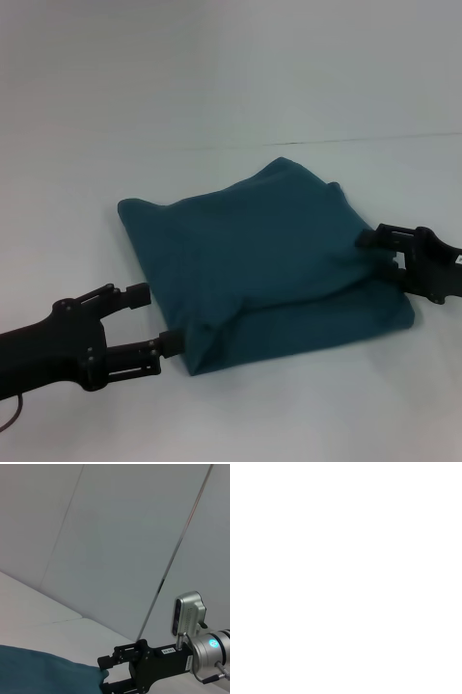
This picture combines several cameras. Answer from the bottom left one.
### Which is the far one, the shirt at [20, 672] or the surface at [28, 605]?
surface at [28, 605]

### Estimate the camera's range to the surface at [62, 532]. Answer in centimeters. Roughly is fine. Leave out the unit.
96

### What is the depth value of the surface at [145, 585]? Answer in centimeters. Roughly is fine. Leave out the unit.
85

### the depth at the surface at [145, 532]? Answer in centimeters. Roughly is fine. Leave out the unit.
86

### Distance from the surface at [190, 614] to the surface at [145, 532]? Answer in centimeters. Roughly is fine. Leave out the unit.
43

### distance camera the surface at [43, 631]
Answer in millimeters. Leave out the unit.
655

